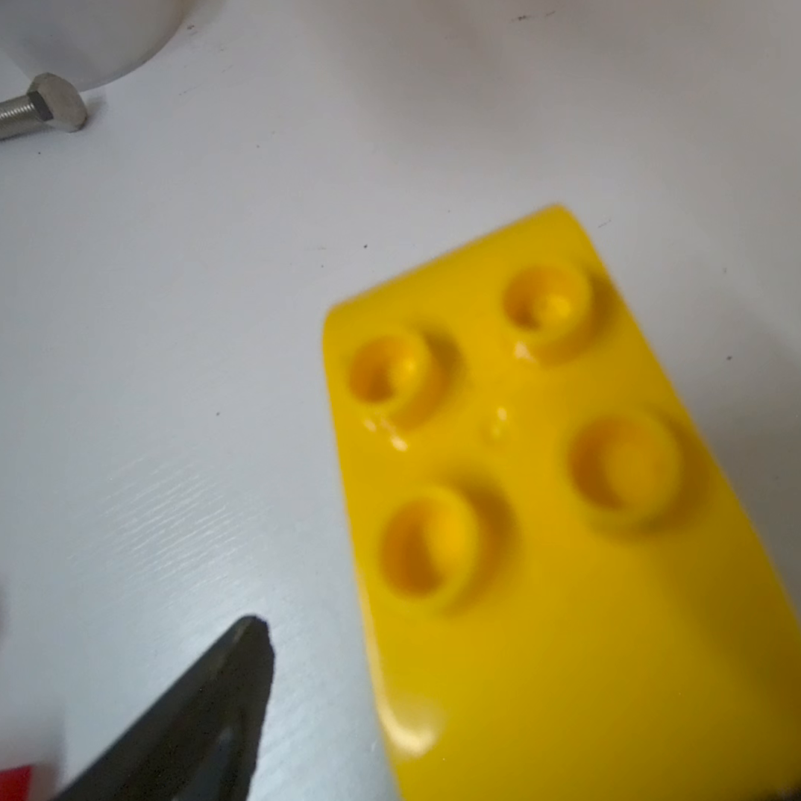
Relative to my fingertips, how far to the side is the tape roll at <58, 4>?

left 20.6 centimeters

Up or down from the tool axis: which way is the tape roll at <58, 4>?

up

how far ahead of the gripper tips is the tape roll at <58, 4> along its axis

22.8 centimeters

